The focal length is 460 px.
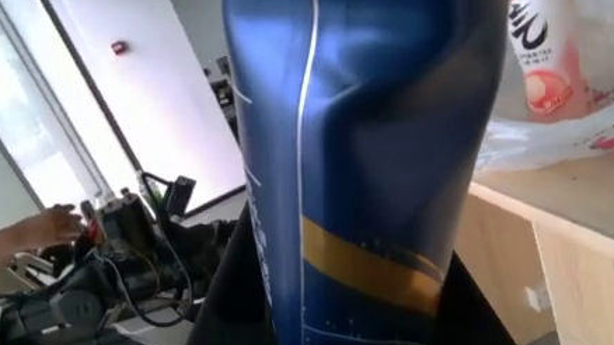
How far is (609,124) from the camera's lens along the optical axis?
39.5 cm

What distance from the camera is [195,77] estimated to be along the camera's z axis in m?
3.079

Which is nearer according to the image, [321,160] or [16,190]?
[321,160]

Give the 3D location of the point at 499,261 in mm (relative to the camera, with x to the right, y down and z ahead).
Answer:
(561, 261, 1343)

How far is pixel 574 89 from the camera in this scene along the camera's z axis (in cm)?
51.0

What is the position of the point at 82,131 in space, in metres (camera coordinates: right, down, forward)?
(-1.407, -0.256, 2.879)

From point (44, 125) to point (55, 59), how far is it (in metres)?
0.399

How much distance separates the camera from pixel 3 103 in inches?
105.52

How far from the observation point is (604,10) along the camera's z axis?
56.4 cm

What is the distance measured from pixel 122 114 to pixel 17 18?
75.6cm

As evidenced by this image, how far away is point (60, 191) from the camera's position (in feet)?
9.428

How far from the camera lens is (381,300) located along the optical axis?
61 mm

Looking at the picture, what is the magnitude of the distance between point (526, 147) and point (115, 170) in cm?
292.3

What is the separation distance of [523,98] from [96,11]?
282.1 cm

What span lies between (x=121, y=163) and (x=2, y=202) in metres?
1.067

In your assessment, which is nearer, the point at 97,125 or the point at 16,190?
the point at 16,190

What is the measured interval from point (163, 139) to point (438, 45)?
3.142 meters

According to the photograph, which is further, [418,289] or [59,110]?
[59,110]

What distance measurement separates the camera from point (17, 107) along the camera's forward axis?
8.897 feet

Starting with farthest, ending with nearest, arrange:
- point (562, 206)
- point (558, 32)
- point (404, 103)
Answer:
1. point (558, 32)
2. point (562, 206)
3. point (404, 103)

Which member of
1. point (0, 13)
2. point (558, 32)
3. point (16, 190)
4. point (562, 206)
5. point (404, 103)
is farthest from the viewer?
point (0, 13)

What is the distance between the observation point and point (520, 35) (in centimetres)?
51.1

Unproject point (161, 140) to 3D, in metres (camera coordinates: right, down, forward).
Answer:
(-0.951, -0.203, 3.030)
